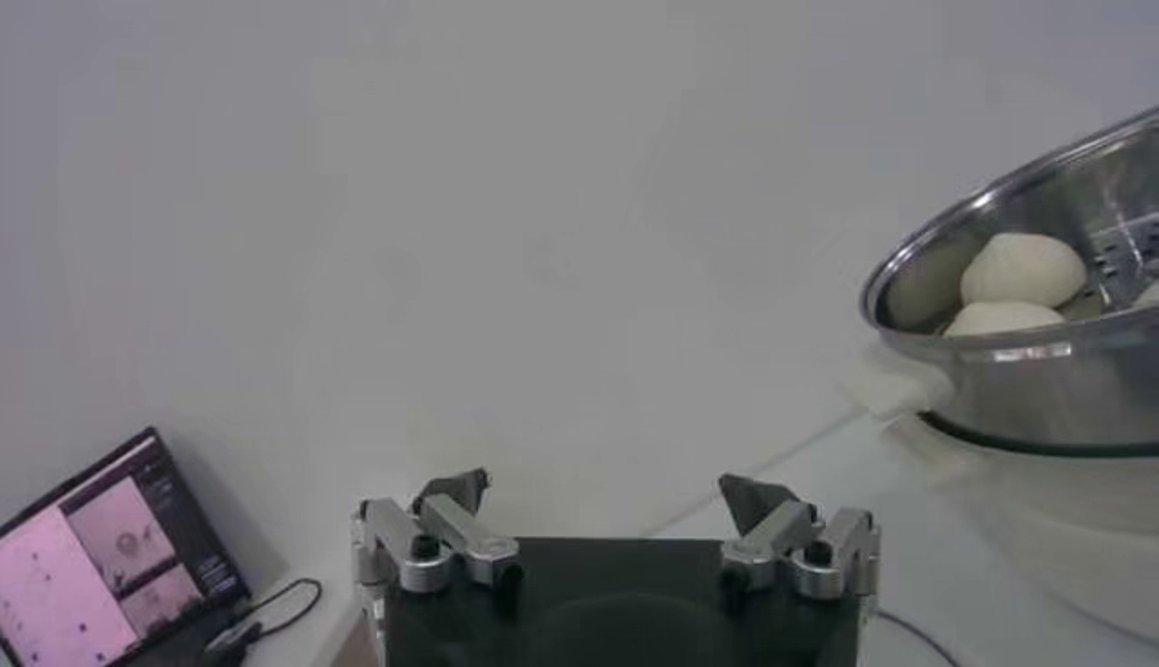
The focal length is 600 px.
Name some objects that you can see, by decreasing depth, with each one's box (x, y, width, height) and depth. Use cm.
1. laptop: [0, 428, 250, 239]; 77.6 cm
2. white steamed bun: [960, 232, 127, 76]; 42.4 cm
3. white steamed bun: [945, 301, 120, 36]; 37.5 cm
4. metal steamer pot: [860, 109, 299, 348]; 27.5 cm

